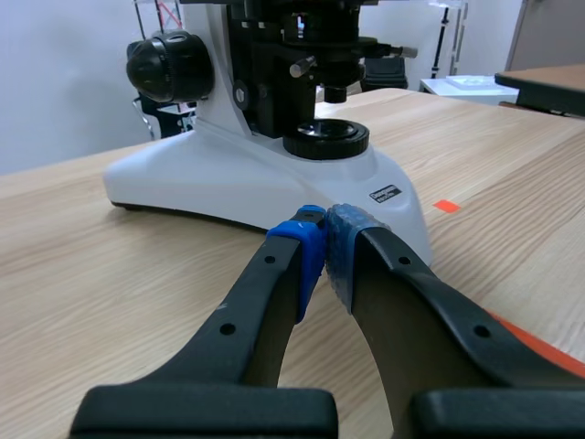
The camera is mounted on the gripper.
please estimate depth for the point at (450, 402)
Around 0.043 m
What's the distance from my viewpoint to the diaphragm assembly @ (273, 77)?
Around 0.265 m
Give the depth of the point at (226, 283) relative to the camera.
Around 0.253 m
The point at (118, 411): more than 0.08 m from the lens or not?
No
Distance from camera to the point at (196, 323) minus distance to the point at (239, 292): what is it?
Around 0.142 m
How far away does the point at (254, 206) sit from the point where this was shot?
Around 0.278 m
How far from the camera would you say the point at (571, 245) is?
Around 0.282 m
If I drew a straight line from the point at (196, 323) to the diaphragm assembly @ (273, 77), how long would it be?
Around 0.181 m
